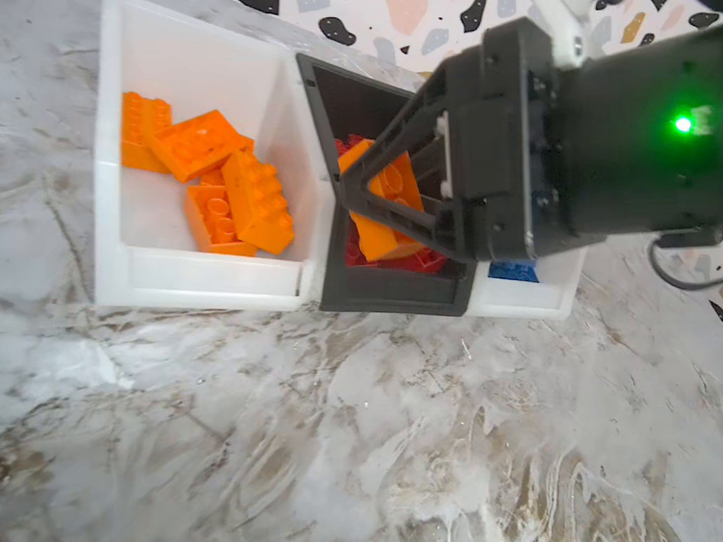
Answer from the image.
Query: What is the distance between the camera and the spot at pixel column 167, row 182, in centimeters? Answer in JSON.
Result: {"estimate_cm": 34.8}
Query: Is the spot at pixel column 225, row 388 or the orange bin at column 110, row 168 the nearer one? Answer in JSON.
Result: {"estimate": "orange bin at column 110, row 168"}
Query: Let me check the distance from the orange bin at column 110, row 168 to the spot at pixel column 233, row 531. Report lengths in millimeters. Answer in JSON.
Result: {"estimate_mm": 174}
